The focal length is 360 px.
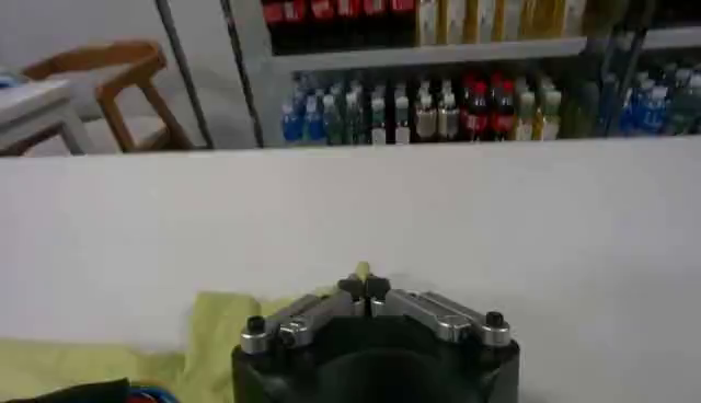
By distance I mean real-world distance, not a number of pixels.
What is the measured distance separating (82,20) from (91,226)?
196.0 centimetres

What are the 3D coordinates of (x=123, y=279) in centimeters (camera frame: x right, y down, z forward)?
(-17.1, 5.3, 26.6)

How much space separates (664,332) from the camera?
7.53 inches

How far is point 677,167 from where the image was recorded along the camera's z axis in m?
0.31

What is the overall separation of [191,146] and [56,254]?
1.29m

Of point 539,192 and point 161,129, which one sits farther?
point 161,129

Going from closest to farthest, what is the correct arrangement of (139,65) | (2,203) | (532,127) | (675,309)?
(675,309) → (2,203) → (532,127) → (139,65)

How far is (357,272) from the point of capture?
0.25m

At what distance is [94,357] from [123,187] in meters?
0.22

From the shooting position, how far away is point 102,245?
0.995 feet

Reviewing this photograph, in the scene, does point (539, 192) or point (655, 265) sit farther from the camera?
point (539, 192)

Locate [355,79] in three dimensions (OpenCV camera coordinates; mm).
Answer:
(3, -442, 1245)

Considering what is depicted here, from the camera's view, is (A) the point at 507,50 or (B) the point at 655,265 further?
(A) the point at 507,50

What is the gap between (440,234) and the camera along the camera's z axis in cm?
27.1

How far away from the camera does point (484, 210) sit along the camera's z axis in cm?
28.9

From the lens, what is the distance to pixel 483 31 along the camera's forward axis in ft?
3.14

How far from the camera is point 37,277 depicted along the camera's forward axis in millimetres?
279

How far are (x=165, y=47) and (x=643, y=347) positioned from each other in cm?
202.8

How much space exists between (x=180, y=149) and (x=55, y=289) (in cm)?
132.0

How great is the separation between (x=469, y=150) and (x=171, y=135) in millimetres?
1358

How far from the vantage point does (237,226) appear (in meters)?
0.31

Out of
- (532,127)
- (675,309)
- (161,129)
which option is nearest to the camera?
(675,309)

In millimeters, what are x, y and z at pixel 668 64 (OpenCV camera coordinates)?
(917, -421, 1049)
